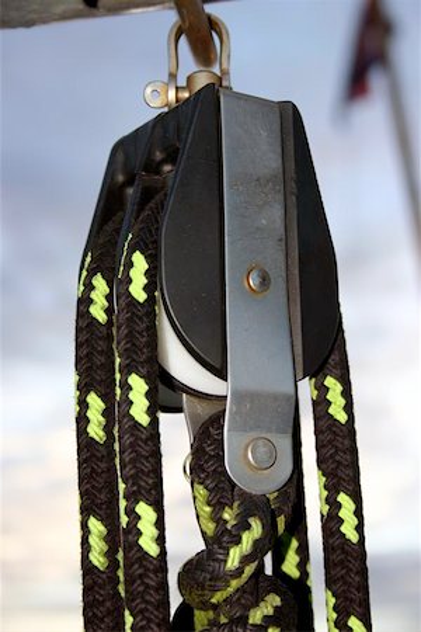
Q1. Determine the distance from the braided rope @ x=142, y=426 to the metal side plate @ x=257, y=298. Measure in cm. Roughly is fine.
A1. Approximately 4cm.

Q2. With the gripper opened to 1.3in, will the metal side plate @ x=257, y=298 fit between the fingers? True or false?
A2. True.

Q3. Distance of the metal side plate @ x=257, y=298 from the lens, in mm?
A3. Approximately 419mm.

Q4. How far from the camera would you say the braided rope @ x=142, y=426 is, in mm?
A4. Approximately 402mm.

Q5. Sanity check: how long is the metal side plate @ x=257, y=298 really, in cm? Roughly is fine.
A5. Approximately 10cm.

